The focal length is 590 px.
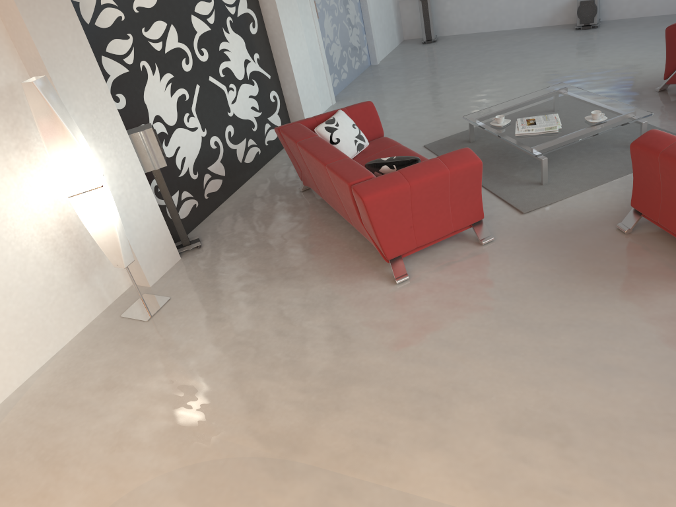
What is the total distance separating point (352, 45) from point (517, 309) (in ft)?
18.2

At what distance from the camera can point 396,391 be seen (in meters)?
3.24

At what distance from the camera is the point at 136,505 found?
9.73ft

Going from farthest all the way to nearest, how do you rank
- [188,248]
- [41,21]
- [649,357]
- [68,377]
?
[188,248], [68,377], [41,21], [649,357]

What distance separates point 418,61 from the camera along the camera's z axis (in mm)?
8272

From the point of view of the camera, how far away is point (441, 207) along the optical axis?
4046mm

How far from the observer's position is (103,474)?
3180mm

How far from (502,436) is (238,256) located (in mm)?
2679

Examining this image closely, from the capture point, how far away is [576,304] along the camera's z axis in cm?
351

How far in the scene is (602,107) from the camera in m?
5.04

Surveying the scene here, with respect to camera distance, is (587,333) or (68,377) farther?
(68,377)

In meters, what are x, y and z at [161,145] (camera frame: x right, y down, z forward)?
(-1.38, -0.84, 4.57)

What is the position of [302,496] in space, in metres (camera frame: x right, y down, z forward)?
(-0.17, 1.16, 2.81)

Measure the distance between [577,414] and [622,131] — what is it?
3.28 metres

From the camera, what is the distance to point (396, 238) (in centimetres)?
401

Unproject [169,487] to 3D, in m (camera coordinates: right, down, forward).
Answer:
(-0.87, 1.21, 3.01)

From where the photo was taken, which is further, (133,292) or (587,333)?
(133,292)

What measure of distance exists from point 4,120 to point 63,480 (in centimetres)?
225

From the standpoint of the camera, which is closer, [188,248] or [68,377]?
[68,377]

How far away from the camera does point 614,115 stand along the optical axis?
16.0 ft

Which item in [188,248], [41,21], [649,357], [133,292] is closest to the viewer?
[649,357]

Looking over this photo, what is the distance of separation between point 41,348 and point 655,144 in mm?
4263

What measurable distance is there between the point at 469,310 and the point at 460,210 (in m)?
0.81
